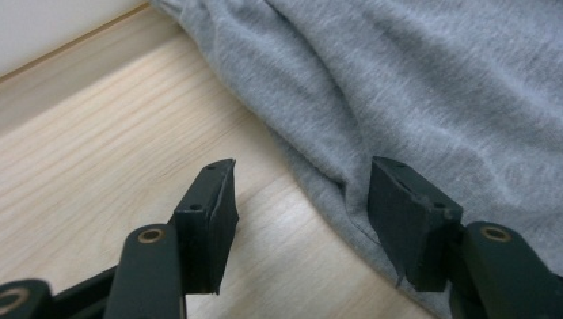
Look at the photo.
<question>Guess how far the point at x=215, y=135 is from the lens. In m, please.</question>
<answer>0.131</answer>
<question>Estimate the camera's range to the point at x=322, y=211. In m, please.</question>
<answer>0.111</answer>
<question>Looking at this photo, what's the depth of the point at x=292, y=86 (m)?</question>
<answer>0.108</answer>
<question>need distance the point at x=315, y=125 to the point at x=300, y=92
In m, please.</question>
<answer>0.014</answer>
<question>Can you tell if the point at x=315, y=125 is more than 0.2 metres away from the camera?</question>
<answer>No</answer>
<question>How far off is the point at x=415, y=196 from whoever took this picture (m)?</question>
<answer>0.074</answer>
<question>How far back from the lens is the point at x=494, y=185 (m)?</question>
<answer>0.092</answer>
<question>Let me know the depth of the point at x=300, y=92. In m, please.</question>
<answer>0.107</answer>
